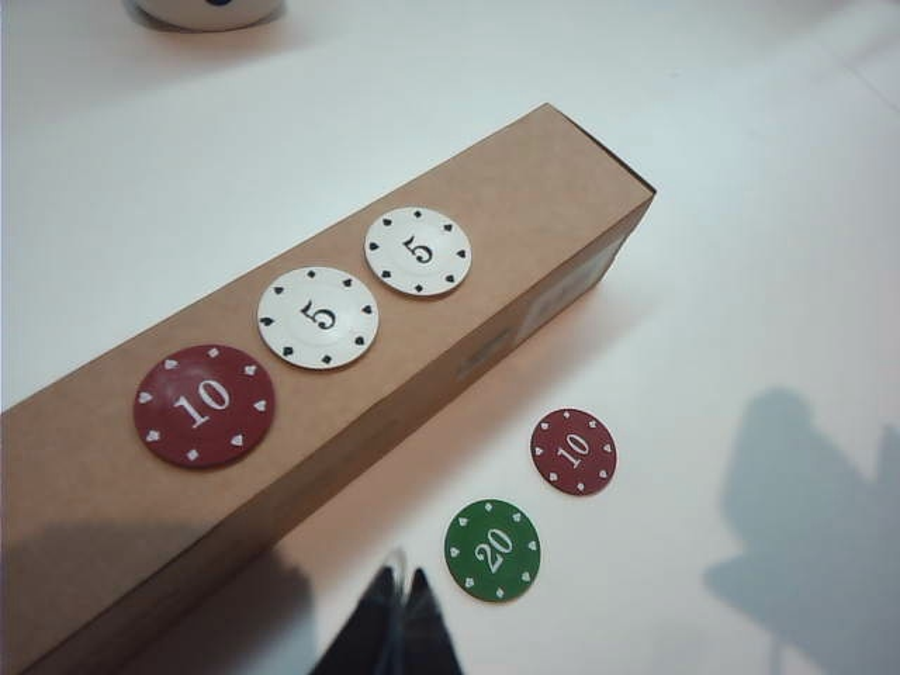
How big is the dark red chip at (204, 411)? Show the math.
True span ~ 3.8 cm
Endpoints: (189, 347), (218, 465)
Span in pixels = sqrt((218 - 189)**2 + (465 - 347)**2) = 122 px
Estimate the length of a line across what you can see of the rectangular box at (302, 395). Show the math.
True span ~ 8.5 cm
Endpoints: (220, 290), (361, 471)
Span in pixels = sqrt((361 - 220)**2 + (471 - 290)**2) = 229 px
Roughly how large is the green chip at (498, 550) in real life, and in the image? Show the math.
True span ~ 3.8 cm
Endpoints: (445, 550), (539, 550)
Span in pixels = 539 - 445 = 94 px
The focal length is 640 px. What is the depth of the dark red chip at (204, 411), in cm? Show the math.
Distance from the camera = focal length * true span / span in pixels = 640 * 3.8 / 122 = 19.9 cm
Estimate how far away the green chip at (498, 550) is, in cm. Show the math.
Distance from the camera = focal length * true span / span in pixels = 640 * 3.8 / 94 = 25.9 cm
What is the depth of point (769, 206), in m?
0.378
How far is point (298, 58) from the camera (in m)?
0.358
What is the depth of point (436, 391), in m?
0.247
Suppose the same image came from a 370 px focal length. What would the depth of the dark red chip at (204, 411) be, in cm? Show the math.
Distance from the camera = focal length * true span / span in pixels = 370 * 3.8 / 122 = 11.5 cm
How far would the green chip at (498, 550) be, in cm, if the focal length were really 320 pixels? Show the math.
Distance from the camera = focal length * true span / span in pixels = 320 * 3.8 / 94 = 12.9 cm
